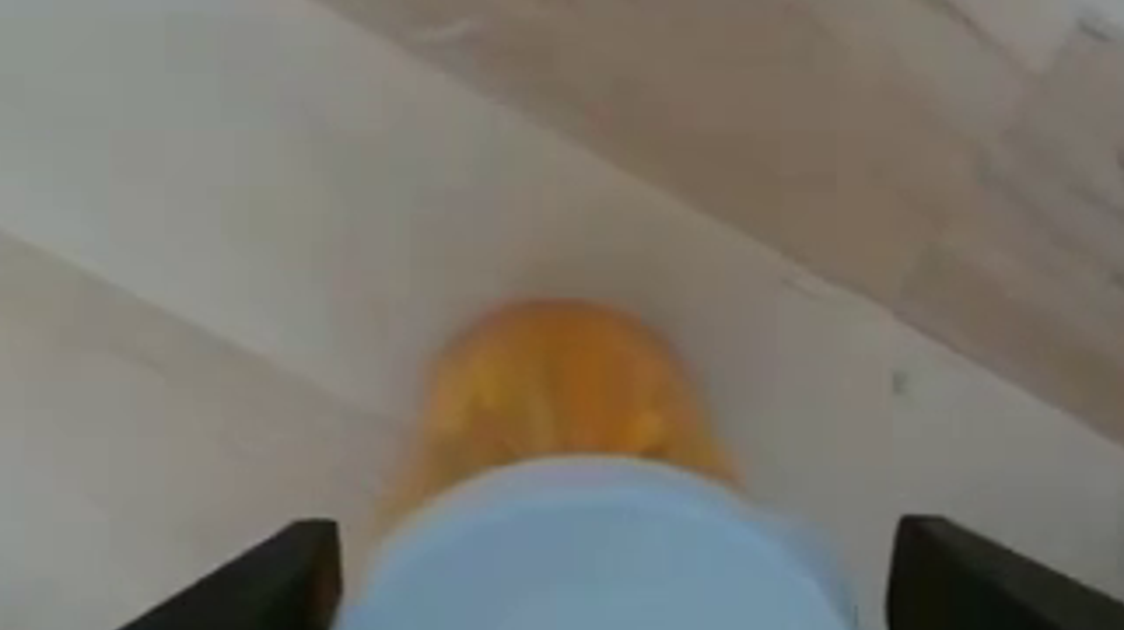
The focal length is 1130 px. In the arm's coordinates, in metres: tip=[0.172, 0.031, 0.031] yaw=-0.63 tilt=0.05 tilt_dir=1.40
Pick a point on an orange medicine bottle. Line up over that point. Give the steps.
Orange medicine bottle: at (554, 386)
Going straight down, the gripper lands at: (625, 561)
Error right in the image ≈ -0.007 m
Error up in the image ≈ 0.012 m
Image right, in the arm's axes = (cos(yaw), sin(yaw)) = (cos(-0.63), sin(-0.63)) = (0.808, -0.589)
Image up, in the arm's axes = (-sin(yaw), cos(yaw)) = (0.589, 0.808)
Move = error right × image right + error up × image up = -0.007 × (0.808, -0.589) + 0.012 × (0.589, 0.808) = (0.001, 0.014) m
Target = tip + move = (0.172, 0.031) + (0.001, 0.014) = (0.173, 0.045) m
Length of the move = √(0.001² + 0.014²) = 0.014 m
Lined up to begin with (within 0.02 m)? 0.014 < 0.02, so yes
